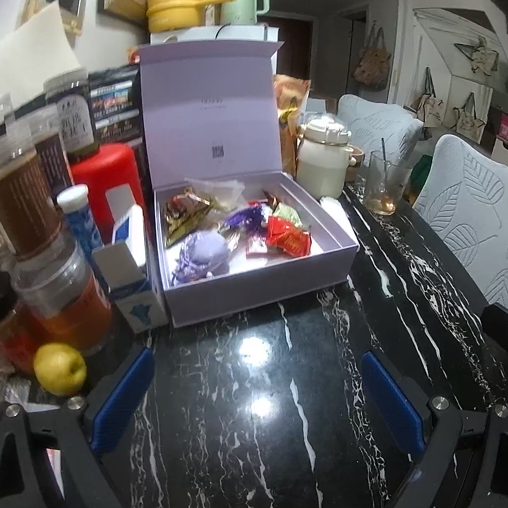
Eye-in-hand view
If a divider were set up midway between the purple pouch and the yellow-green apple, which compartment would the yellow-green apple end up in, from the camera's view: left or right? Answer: left
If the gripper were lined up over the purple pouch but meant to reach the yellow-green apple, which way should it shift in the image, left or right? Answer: left
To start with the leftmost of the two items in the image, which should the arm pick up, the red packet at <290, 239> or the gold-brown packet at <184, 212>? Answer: the gold-brown packet
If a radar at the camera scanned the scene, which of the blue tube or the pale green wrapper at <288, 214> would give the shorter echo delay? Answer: the blue tube
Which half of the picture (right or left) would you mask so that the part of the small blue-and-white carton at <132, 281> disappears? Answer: left
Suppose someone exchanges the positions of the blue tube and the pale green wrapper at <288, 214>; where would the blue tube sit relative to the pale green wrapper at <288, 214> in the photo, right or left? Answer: right
